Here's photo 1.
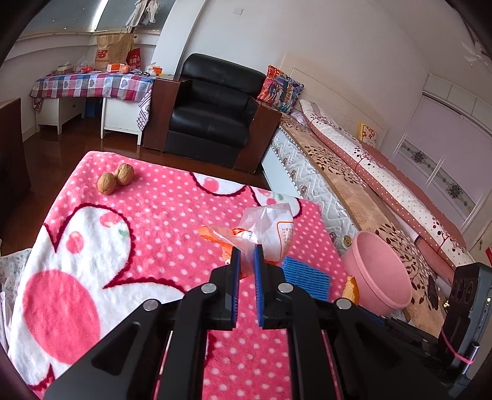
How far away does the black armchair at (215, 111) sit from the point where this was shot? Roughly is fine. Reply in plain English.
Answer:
Measured from the camera, the black armchair at (215, 111) is 1.3 m away.
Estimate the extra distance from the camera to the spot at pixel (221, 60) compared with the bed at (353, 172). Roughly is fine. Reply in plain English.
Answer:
The spot at pixel (221, 60) sits deeper in the scene than the bed at (353, 172), by 0.5 m.
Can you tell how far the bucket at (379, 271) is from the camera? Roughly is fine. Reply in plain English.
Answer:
The bucket at (379, 271) has a depth from the camera of 0.4 m.
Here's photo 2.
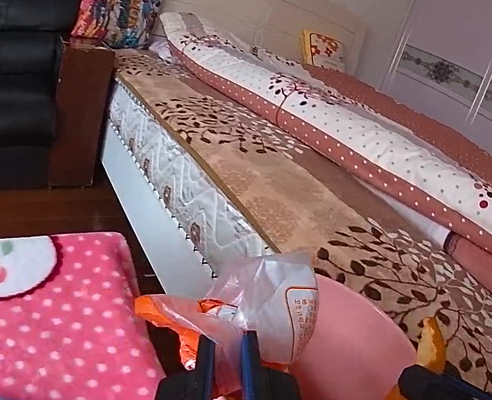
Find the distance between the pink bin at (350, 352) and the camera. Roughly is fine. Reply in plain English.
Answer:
Along the camera's viewing axis, the pink bin at (350, 352) is 0.4 m out.
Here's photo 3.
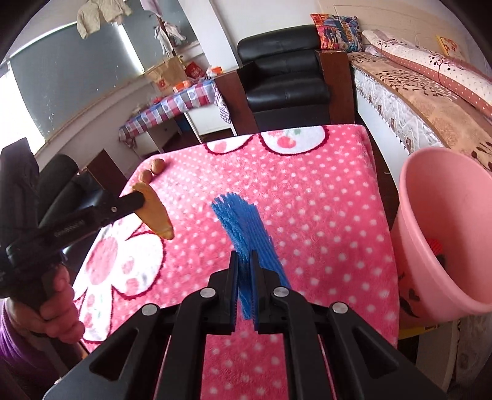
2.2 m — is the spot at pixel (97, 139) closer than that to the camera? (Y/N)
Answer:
Y
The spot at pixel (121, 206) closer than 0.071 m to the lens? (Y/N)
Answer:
N
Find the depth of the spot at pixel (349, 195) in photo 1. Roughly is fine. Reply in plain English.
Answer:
The distance between the camera and the spot at pixel (349, 195) in photo 1 comes out to 0.6 m.
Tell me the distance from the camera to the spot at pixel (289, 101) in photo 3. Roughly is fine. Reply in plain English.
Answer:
The z-distance from the camera to the spot at pixel (289, 101) in photo 3 is 1.1 m.
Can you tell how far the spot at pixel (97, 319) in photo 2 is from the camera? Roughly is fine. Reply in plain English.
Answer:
The camera sees the spot at pixel (97, 319) in photo 2 at a depth of 0.3 m.
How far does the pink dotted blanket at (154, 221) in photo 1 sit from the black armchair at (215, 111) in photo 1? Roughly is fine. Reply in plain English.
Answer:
Taking depth into account, the black armchair at (215, 111) in photo 1 and the pink dotted blanket at (154, 221) in photo 1 are 1.3 m apart.
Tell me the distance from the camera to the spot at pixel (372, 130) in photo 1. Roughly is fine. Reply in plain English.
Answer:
From where the picture was taken, the spot at pixel (372, 130) in photo 1 is about 1.9 m away.
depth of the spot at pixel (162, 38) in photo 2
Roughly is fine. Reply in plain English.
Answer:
From the look of it, the spot at pixel (162, 38) in photo 2 is 1.6 m from the camera.
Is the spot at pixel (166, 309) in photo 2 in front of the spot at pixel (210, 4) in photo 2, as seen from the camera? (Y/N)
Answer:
Y
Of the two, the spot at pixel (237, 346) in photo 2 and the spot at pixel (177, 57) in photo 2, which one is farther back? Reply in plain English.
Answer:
When the spot at pixel (237, 346) in photo 2 and the spot at pixel (177, 57) in photo 2 are compared by camera distance, the farther is the spot at pixel (177, 57) in photo 2.
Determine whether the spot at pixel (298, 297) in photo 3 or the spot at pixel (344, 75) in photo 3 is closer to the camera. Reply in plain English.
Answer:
Weighing the spot at pixel (298, 297) in photo 3 against the spot at pixel (344, 75) in photo 3 for camera distance, the nearer is the spot at pixel (298, 297) in photo 3.
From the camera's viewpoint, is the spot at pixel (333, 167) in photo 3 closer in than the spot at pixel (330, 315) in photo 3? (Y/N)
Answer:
N
